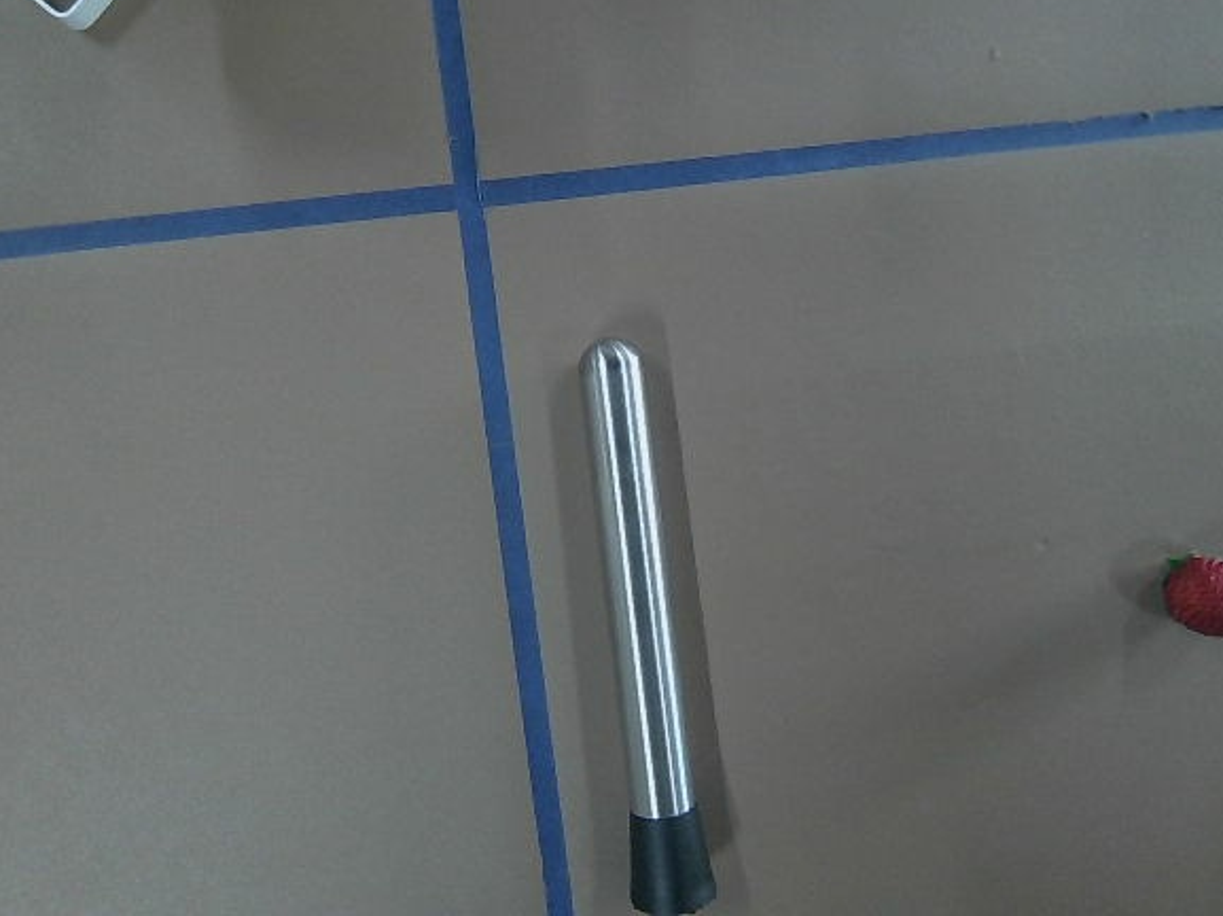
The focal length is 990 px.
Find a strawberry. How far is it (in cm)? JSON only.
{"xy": [1209, 592], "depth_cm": 36.9}
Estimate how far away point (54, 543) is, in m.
0.35
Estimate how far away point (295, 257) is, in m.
0.36
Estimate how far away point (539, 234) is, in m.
0.37
